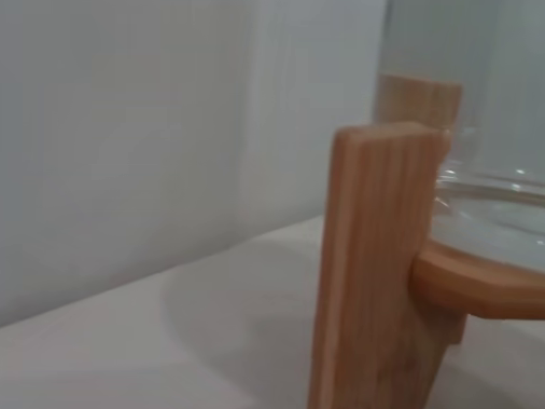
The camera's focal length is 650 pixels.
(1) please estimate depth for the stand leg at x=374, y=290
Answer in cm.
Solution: about 20.9 centimetres
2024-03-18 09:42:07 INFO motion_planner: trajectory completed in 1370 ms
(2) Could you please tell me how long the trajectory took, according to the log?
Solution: 1370 ms
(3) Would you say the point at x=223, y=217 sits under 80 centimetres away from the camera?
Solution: yes
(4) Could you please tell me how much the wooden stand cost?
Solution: I'm sorry, but the price of the stand can't be told from the photo.
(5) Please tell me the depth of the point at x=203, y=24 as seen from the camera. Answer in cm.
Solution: about 39.6 centimetres
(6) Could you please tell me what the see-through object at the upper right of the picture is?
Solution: It appears to be a clear, rounded container, likely made of glass or plastic.
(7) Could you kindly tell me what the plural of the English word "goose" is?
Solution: The plural of "goose" is "geese".
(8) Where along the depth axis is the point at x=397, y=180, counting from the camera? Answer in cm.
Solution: about 20.1 centimetres
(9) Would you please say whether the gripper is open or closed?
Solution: Can't tell; no gripper is visible.
